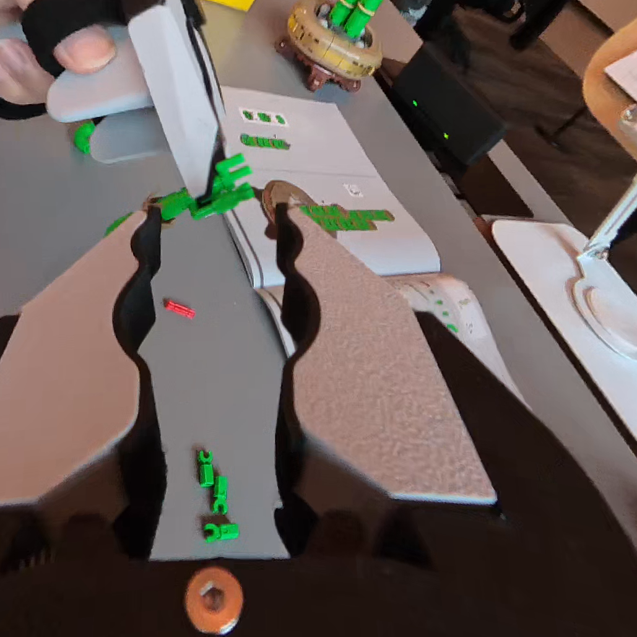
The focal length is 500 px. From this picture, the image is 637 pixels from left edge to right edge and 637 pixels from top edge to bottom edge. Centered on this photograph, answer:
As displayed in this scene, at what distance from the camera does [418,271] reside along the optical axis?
39.4cm

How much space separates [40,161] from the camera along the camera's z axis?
0.824 ft

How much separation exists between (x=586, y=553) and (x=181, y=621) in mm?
47

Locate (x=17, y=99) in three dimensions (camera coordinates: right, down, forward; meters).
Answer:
(-0.138, -0.100, 0.195)

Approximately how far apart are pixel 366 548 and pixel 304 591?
1.5cm

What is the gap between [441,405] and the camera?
0.083 meters

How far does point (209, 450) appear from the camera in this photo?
23.1cm

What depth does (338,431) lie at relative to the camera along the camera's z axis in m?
0.076

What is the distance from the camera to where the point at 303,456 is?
0.075 metres

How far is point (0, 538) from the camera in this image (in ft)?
0.186

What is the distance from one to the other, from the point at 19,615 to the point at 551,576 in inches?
2.24

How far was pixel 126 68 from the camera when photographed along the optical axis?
0.158m

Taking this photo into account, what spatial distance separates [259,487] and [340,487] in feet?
0.575

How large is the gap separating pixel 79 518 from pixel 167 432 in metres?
0.171

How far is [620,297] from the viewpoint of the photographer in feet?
1.780

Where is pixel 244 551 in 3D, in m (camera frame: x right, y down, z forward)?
(-0.034, 0.095, 0.220)

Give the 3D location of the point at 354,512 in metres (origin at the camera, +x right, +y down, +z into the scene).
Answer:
(0.004, 0.025, 0.072)
